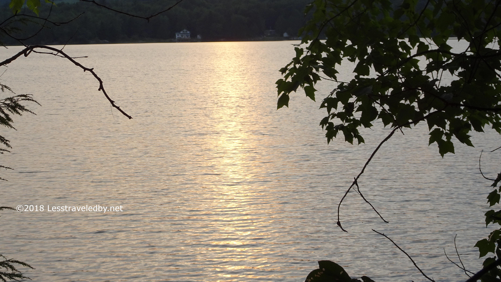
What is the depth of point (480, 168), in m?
3.180
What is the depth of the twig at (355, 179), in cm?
370.0
